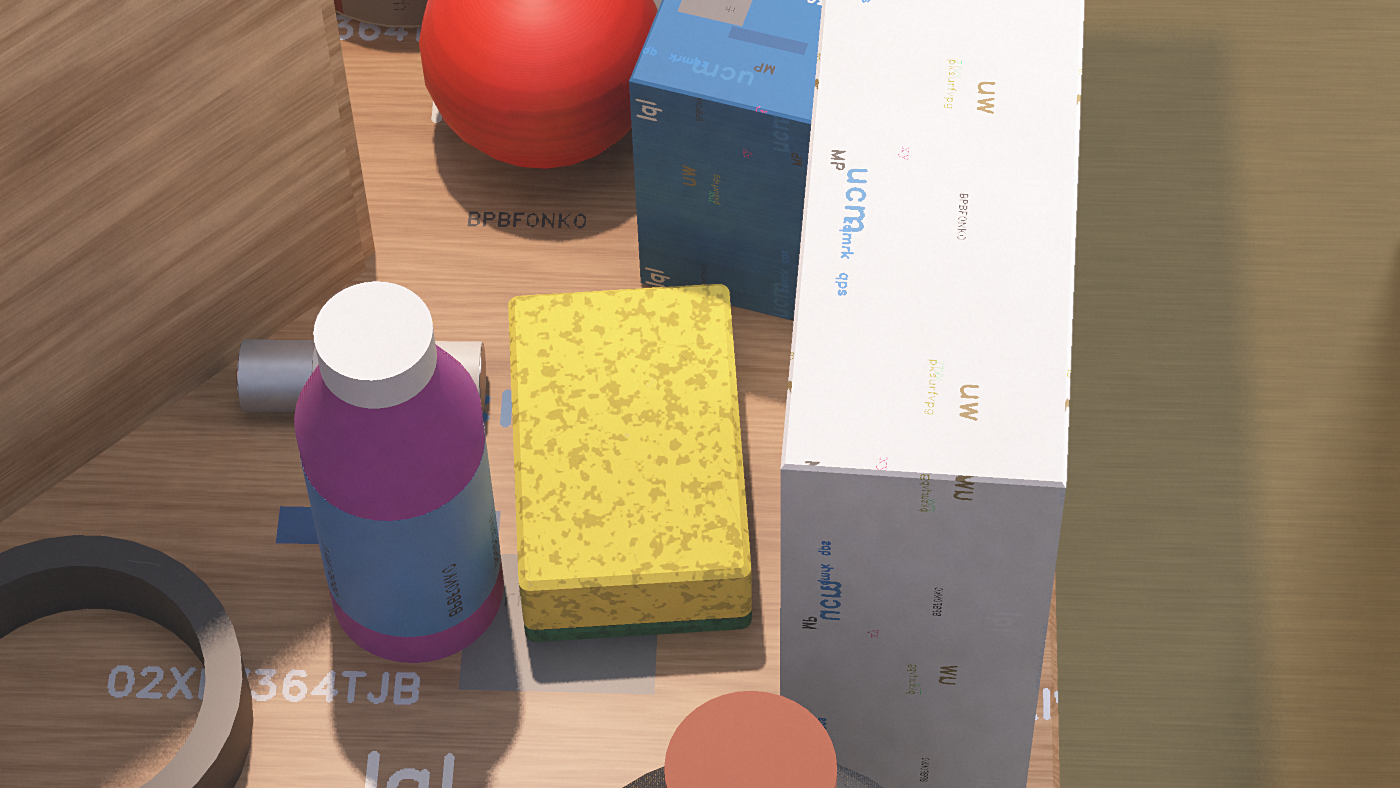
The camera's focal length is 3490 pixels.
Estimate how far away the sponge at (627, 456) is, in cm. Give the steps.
Actual size ≈ 10.1 cm
Edge pixels: (617, 290), (638, 635)
Size in the image = √((638 - 617)² + (635 - 290)²) = 346 px
Depth = focal length × actual size / size in the image = 3490 × 10.1 / 346 = 101.9 cm
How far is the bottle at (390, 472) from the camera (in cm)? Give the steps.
Actual size ≈ 4.8 cm
Edge pixels: (306, 485), (488, 459)
Size in the image = √((488 - 306)² + (485 - 459)²) = 184 px
Depth = focal length × actual size / size in the image = 3490 × 4.8 / 184 = 91.0 cm
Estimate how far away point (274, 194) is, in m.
0.98
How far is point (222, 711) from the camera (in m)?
0.94
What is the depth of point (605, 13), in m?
1.02
